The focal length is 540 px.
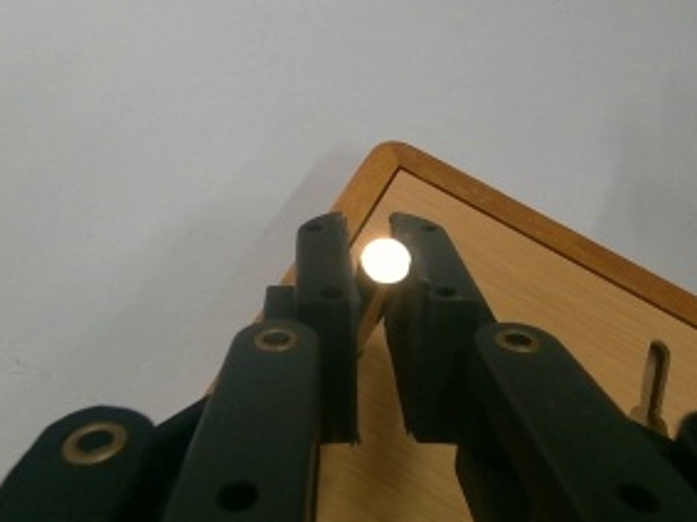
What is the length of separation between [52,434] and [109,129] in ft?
0.351

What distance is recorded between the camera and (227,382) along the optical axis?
0.066 m

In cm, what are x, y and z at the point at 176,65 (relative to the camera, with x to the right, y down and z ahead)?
(-5.2, -5.9, 16.1)

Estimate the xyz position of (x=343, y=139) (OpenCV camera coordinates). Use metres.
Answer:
(-0.002, -0.038, 0.167)

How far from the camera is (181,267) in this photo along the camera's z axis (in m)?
0.133

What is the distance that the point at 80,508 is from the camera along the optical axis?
0.164 ft

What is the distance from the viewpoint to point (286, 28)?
7.14 inches

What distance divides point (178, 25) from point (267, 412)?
14.8 cm

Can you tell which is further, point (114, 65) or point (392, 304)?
point (114, 65)

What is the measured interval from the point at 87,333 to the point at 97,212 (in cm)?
3.2

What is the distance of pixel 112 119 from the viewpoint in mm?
146

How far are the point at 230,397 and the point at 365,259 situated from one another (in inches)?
1.66

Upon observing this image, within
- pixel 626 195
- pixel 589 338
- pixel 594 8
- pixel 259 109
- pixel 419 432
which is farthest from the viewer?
pixel 594 8

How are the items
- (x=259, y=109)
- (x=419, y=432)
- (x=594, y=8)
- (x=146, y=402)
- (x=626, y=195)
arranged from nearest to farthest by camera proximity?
(x=419, y=432)
(x=146, y=402)
(x=259, y=109)
(x=626, y=195)
(x=594, y=8)

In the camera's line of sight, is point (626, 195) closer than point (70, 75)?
No

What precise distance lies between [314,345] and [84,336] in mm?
71

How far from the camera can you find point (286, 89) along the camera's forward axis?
169 millimetres

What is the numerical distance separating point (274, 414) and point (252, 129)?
11.5 cm

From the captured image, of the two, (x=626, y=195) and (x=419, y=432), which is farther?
(x=626, y=195)

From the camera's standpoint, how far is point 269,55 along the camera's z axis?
174 mm

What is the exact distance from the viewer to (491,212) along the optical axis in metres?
0.147

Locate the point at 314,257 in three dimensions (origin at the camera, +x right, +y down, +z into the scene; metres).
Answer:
(-0.006, -0.001, 0.095)

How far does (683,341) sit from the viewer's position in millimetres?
144
